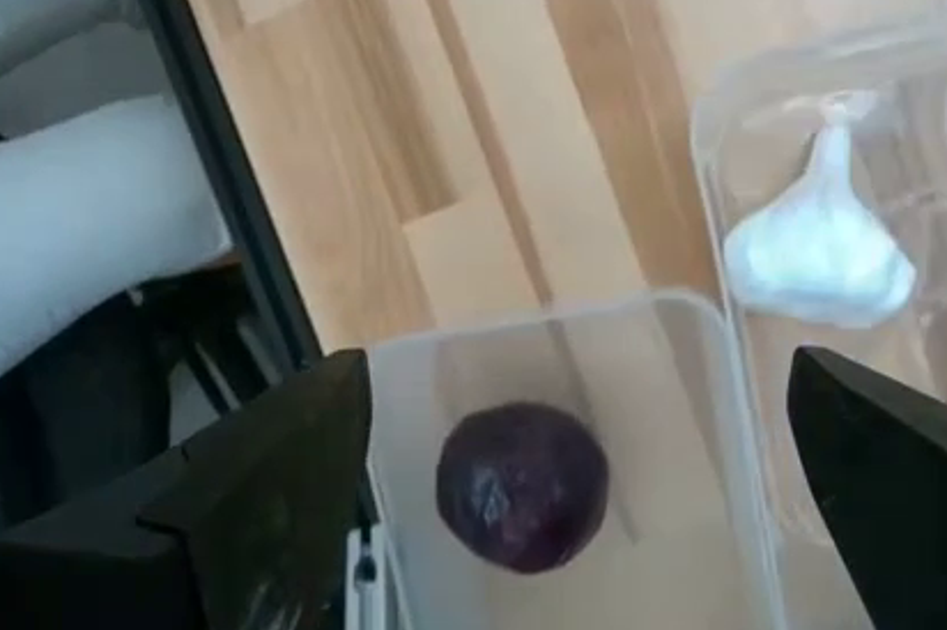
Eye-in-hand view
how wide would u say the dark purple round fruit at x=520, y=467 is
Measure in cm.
It's about 6.4 cm across.
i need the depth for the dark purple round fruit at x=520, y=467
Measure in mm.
About 267 mm from the camera.
